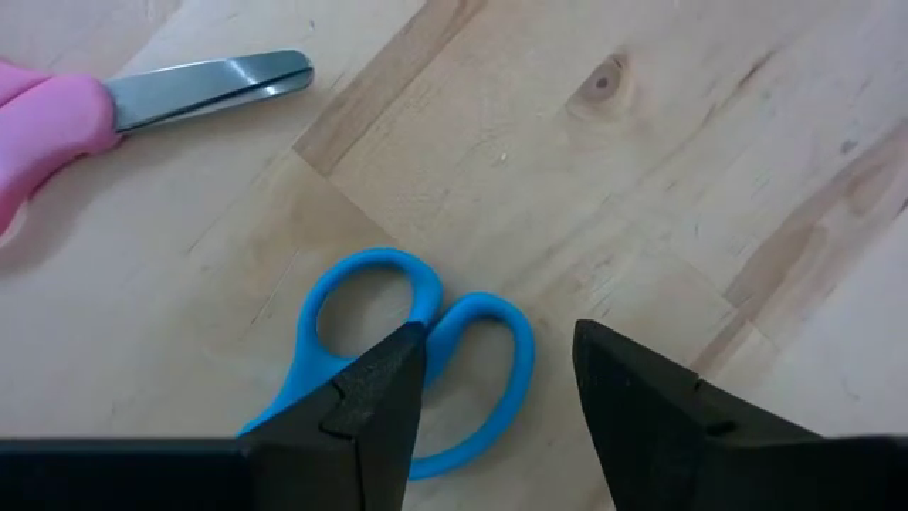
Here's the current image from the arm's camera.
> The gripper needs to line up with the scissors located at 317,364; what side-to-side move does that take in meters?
0.044 m to the left
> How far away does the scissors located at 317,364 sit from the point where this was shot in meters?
About 0.112 m
